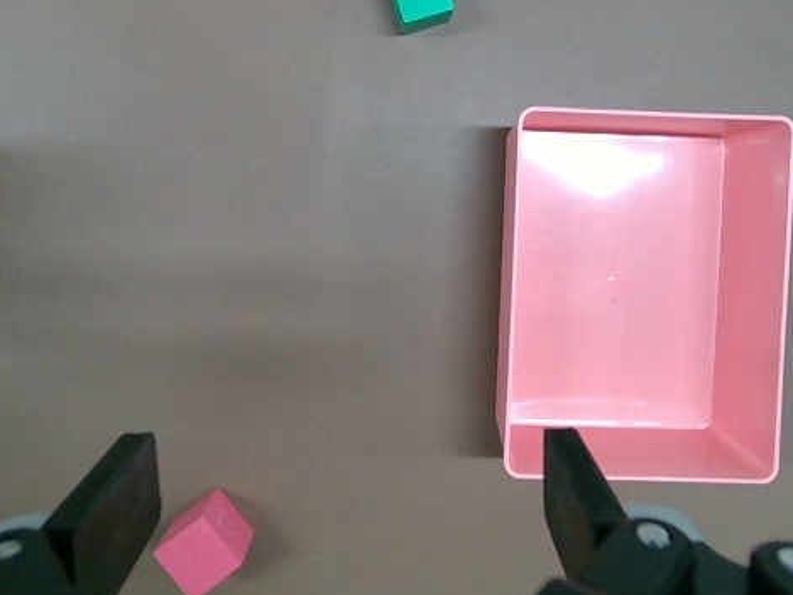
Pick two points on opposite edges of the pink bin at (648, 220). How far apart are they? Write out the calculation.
Physical size ≈ 24.9 cm
Opposite edges: (503, 291), (785, 302)
Apparent size = √((785 - 503)² + (302 - 291)²) = 282 px
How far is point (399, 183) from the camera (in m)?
0.656
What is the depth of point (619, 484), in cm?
66.9
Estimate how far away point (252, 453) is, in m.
0.663
